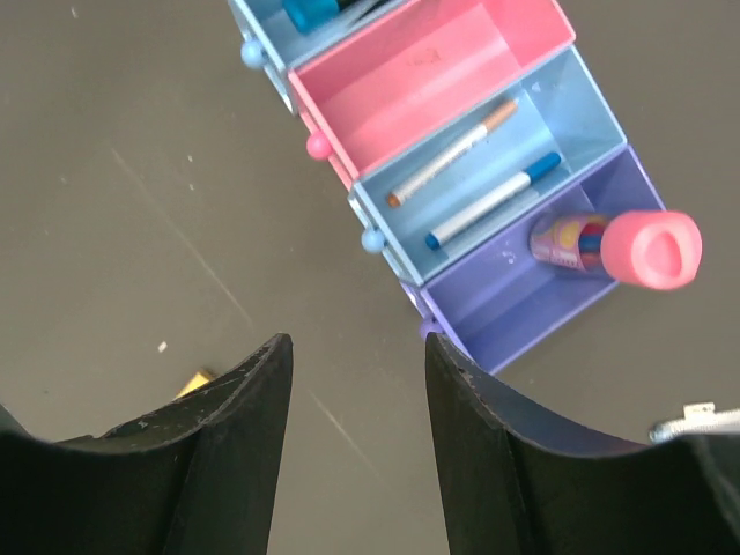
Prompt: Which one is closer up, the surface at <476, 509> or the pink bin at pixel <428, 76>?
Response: The surface at <476, 509>.

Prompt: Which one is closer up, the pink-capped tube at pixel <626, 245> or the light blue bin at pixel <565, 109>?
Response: The pink-capped tube.

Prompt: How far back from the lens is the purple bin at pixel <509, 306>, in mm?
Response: 362 millimeters.

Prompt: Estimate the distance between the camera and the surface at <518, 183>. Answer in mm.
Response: 345 millimeters.

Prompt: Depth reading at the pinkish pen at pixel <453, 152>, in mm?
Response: 341 millimeters.

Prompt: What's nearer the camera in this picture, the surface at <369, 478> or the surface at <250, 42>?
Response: The surface at <250, 42>.

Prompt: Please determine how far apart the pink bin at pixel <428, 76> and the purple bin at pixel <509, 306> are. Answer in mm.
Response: 190 millimeters.

